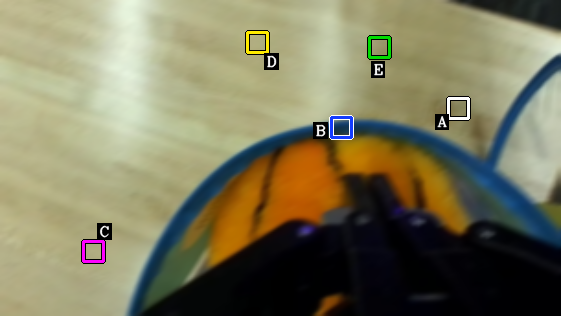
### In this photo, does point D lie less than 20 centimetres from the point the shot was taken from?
No

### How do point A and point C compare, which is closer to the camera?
point A

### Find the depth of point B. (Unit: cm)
18.4

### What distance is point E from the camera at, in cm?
43.6

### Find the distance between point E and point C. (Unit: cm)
42.9

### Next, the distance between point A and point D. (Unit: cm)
23.4

